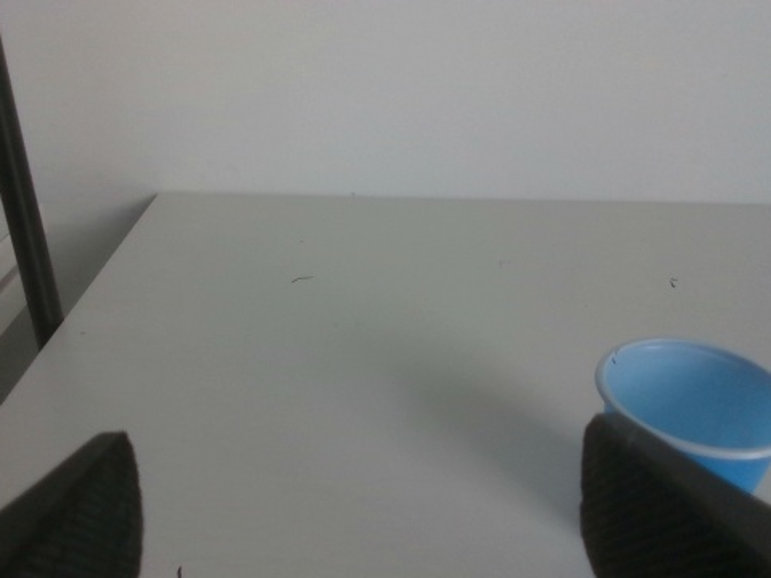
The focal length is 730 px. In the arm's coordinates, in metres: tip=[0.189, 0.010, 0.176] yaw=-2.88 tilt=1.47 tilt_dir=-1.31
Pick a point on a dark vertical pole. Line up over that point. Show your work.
Dark vertical pole: at (7, 161)
Where the gripper would land: below the image
Error right in the image ≈ -0.194 m
Error up in the image ≈ 0.318 m
Image right, in the arm's axes = (cos(yaw), sin(yaw)) = (cos(-2.88), sin(-2.88)) = (-0.966, -0.259)
Image up, in the arm's axes = (-sin(yaw), cos(yaw)) = (0.259, -0.966)
Move = error right * image right + error up * image up = -0.194 * (-0.966, -0.259) + 0.318 * (0.259, -0.966) = (0.270, -0.257) m
Target = tip + move = (0.189, 0.010) + (0.270, -0.257) = (0.459, -0.247) m
Length of the move = sqrt(0.270^2 + (-0.257)^2) = 0.373 m
Lined up already (within 0.02 m)? 0.373 >= 0.02, so no
